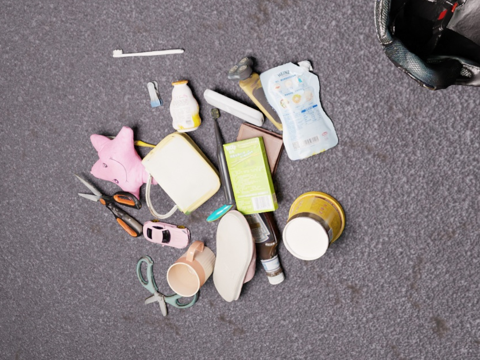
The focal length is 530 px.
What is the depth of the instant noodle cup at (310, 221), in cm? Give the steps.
Edge pixels: (314, 191), (314, 259)
Real span across the view ~ 14.0 cm
Apparent span = 259 - 191 = 68 px
Distance from the camera = focal length * real span / apparent span = 530 * 14.0 / 68 = 109.1 cm
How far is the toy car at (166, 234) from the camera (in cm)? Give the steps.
Edge pixels: (142, 228), (190, 238)
Real span across the view ~ 11.8 cm
Apparent span = sqrt((190 - 142)**2 + (238 - 228)**2) = 49 px
Distance from the camera = focal length * real span / apparent span = 530 * 11.8 / 49 = 127.6 cm
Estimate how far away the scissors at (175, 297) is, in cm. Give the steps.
Edge pixels: (136, 263), (193, 304)
Real span across the view ~ 17.7 cm
Apparent span = sqrt((193 - 136)**2 + (304 - 263)**2) = 70 px
Distance from the camera = focal length * real span / apparent span = 530 * 17.7 / 70 = 134.0 cm
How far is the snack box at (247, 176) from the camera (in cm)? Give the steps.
Edge pixels: (243, 139), (258, 213)
Real span across the view ~ 15.7 cm
Apparent span = sqrt((258 - 243)**2 + (213 - 139)**2) = 76 px
Distance from the camera = focal length * real span / apparent span = 530 * 15.7 / 76 = 109.5 cm
